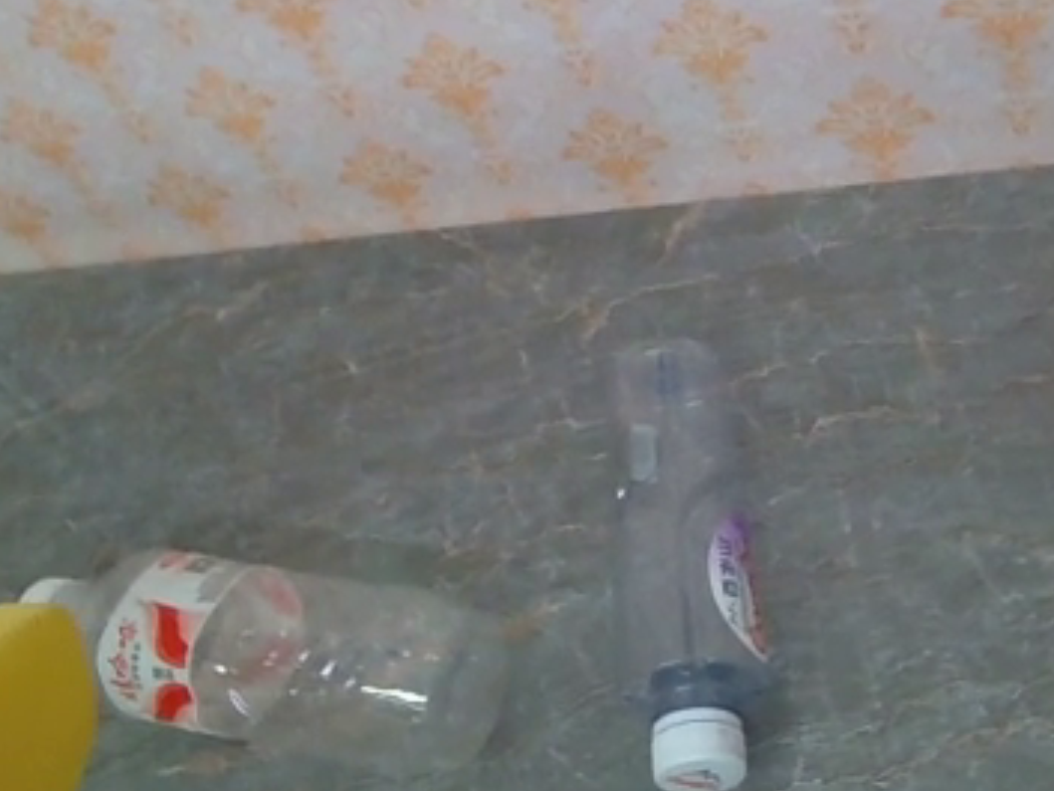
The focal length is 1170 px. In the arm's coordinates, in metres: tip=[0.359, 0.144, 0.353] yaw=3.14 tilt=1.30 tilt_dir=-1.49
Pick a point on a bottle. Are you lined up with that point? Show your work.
Bottle: at (685, 562)
Going straight down, the gripper lands: below the image
Error right in the image: about -0.077 m
Error up in the image: about 0.190 m
Image right, in the arm's axes = (cos(yaw), sin(yaw)) = (cos(3.14), sin(3.14)) = (-1.000, 0.002)
Image up, in the arm's axes = (-sin(yaw), cos(yaw)) = (-0.002, -1.000)
Move = error right * image right + error up * image up = -0.077 * (-1.000, 0.002) + 0.190 * (-0.002, -1.000) = (0.077, -0.190) m
New position = tip + move = (0.359, 0.144) + (0.077, -0.190) = (0.436, -0.046) m
Distance to move = sqrt(0.077^2 + (-0.190)^2) = 0.205 m
Lined up (within 0.02 m)? 0.205 >= 0.02, so no
